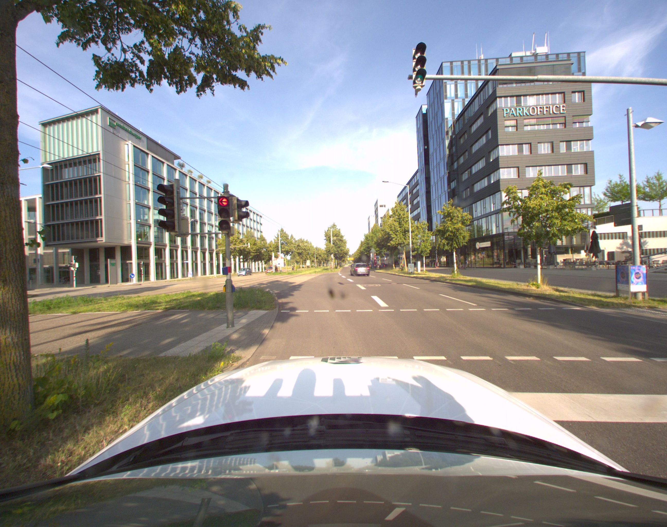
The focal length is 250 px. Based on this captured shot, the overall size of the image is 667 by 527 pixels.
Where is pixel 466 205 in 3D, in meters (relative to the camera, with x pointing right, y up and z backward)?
(23.17, 10.04, -44.90)

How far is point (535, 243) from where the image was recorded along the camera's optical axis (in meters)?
11.6

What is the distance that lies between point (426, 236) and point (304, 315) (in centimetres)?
2419

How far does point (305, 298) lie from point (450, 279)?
468 inches

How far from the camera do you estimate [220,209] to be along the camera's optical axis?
253 inches

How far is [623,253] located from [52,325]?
5313 centimetres

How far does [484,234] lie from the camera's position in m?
40.2

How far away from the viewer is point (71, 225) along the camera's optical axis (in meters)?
43.3

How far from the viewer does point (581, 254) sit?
34353 mm

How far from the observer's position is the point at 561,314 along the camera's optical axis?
22.4ft

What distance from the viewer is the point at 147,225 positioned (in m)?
47.4

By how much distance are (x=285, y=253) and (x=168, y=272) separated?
2433cm

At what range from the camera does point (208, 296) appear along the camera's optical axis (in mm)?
12080

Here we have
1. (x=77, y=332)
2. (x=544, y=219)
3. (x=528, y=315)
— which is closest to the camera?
(x=77, y=332)

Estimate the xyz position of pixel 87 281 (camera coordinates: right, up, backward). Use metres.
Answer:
(-47.31, -3.56, -47.08)

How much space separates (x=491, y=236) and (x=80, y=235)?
6717 centimetres

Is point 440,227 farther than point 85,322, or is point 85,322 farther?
point 440,227

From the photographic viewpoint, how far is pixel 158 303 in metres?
10.3

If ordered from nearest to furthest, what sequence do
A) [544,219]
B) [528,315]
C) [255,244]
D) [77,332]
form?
[77,332], [528,315], [544,219], [255,244]

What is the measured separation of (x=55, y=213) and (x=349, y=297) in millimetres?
59375

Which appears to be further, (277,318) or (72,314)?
(72,314)

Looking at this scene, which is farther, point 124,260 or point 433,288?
point 124,260

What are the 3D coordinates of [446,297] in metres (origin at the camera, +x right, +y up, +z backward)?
(4.67, -1.48, -10.72)
